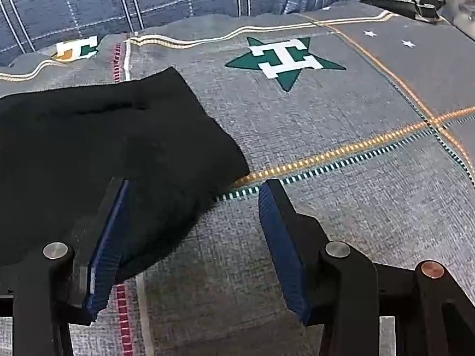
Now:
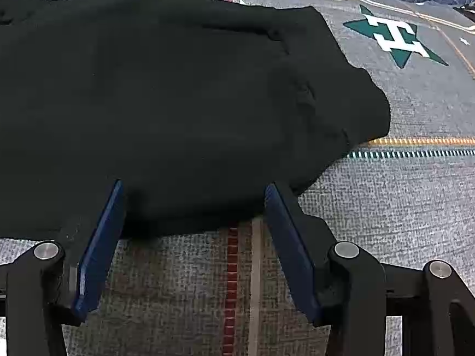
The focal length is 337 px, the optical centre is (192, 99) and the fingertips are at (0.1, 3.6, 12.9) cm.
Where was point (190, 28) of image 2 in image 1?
[69, 118]
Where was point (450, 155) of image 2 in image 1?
[347, 164]
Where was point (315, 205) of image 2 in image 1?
[192, 252]
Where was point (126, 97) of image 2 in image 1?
[23, 193]
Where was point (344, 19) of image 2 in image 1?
[226, 59]
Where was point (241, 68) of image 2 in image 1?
[111, 146]
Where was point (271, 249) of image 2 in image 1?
[155, 297]
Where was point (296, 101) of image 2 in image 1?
[158, 165]
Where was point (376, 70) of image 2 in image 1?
[258, 102]
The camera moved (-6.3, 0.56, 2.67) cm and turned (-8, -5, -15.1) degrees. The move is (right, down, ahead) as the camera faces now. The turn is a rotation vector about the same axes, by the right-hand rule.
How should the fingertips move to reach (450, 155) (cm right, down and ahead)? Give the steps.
Match in image 1: (347, 164)
Lens distortion: too large to triangulate
Depth by eye: about 17.3 cm
Right of the camera: about 17.1 cm
Down from the camera: about 3.7 cm
Offset = (right, down, depth) - fingertips = (17.1, 3.7, 17.3) - (0.1, 3.6, 12.9) = (17.0, 0.1, 4.4) cm
Between the fingers? no
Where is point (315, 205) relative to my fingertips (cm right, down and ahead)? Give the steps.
Match in image 1: (192, 252)
Lens distortion: too large to triangulate
Depth by eye: about 15.1 cm
Right of the camera: about 6.0 cm
Down from the camera: about 5.2 cm
Offset = (right, down, depth) - fingertips = (6.0, 5.2, 15.1) - (0.1, 3.6, 12.9) = (5.9, 1.6, 2.2) cm
Between the fingers? no
